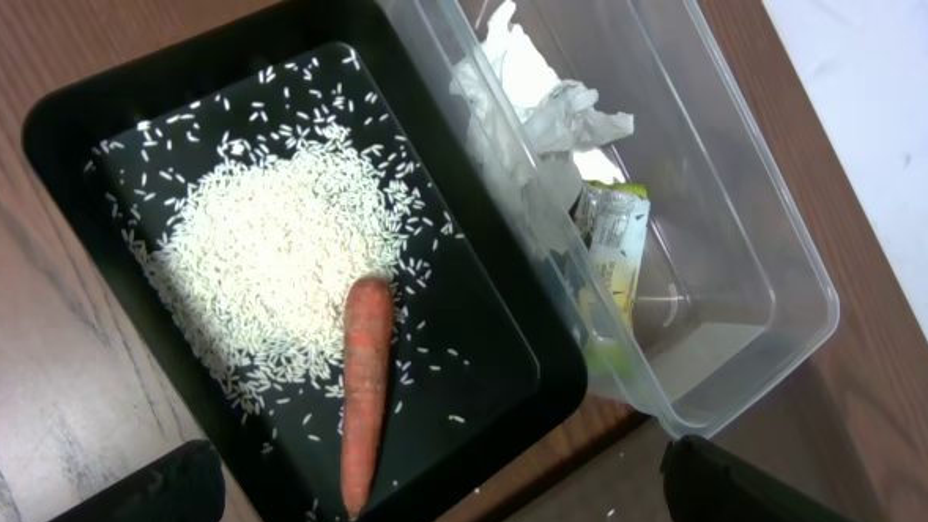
| the carrot at pixel [367, 302] depth | 11 in |
